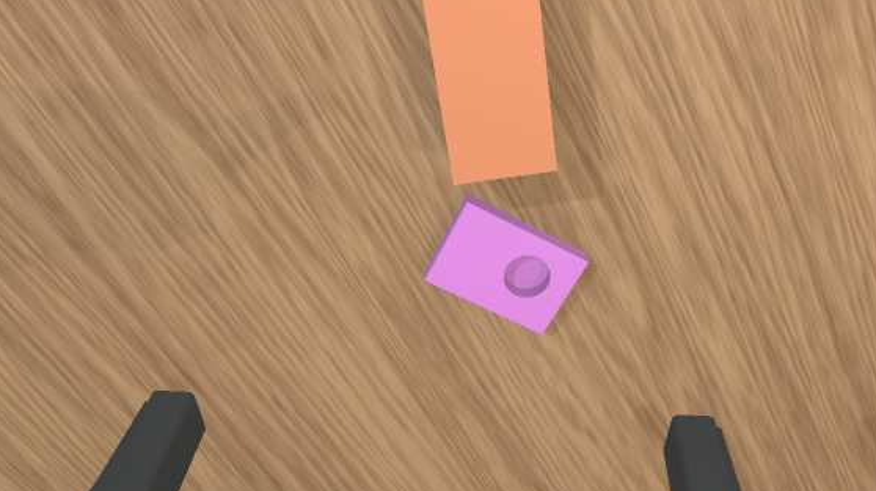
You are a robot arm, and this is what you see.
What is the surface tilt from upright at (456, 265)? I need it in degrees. 90 deg.
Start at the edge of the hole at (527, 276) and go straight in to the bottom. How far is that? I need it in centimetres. 1.0 cm.
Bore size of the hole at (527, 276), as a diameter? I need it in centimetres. 2.2 cm.
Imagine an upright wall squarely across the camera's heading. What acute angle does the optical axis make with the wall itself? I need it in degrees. 23 deg.
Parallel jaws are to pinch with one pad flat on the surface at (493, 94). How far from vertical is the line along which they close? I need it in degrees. 0 deg.
